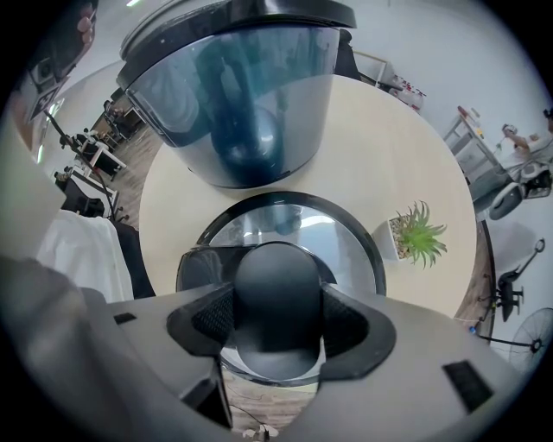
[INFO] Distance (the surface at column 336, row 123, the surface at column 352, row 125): 43 millimetres.
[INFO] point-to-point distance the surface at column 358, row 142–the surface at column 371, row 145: 33 millimetres.
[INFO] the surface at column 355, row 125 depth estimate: 248 millimetres.
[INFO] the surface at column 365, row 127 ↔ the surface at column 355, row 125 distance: 29 millimetres.
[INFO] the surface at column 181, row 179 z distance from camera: 253 millimetres.
